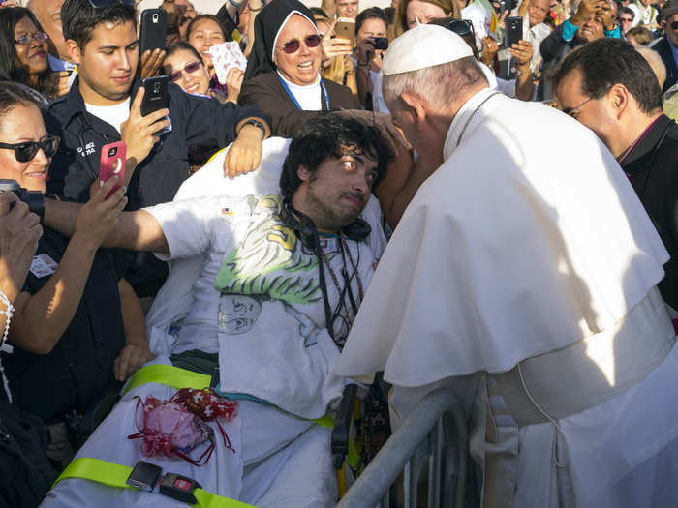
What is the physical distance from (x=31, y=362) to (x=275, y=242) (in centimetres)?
131

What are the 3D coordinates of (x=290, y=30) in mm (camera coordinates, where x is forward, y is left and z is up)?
(4539, 341, 1559)

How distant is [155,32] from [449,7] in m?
2.25

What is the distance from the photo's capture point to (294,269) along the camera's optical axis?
3324 mm

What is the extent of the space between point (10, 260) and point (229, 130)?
2105 millimetres

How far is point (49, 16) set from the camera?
4.92 m

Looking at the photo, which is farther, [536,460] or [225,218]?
[225,218]

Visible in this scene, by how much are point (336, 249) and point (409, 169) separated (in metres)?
0.74

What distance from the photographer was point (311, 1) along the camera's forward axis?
1205cm

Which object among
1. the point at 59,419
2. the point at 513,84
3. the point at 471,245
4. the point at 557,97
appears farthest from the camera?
the point at 513,84

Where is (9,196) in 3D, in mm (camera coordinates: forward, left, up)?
(2268, 1148, 199)

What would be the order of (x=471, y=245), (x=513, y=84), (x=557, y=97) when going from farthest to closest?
(x=513, y=84) → (x=557, y=97) → (x=471, y=245)

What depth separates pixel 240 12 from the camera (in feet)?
23.3

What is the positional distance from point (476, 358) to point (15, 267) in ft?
5.15

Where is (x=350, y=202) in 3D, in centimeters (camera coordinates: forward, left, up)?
(355, -6, 28)

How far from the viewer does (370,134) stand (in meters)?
3.82

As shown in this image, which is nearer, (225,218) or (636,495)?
(636,495)

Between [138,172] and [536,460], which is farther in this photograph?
[138,172]

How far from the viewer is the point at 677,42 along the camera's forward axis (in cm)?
684

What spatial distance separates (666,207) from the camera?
286 centimetres

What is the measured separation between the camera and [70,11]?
3613mm

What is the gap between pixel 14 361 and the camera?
2.56 m

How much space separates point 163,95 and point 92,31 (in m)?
0.50
